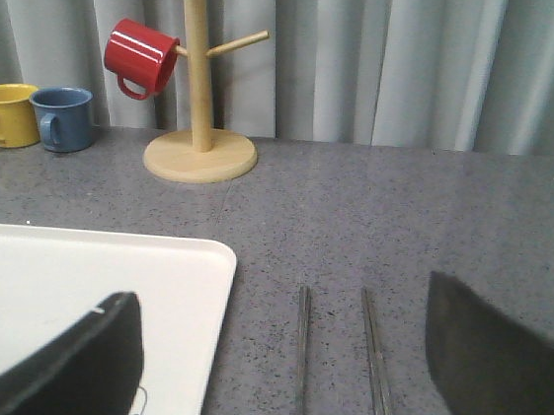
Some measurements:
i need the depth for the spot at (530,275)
approx. 467 mm

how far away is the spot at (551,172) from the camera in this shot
approx. 658 mm

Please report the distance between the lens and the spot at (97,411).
approx. 92 mm

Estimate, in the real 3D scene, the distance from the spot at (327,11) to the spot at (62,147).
approx. 390 mm

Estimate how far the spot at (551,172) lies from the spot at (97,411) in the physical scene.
approx. 699 mm

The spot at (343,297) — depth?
approx. 431 mm

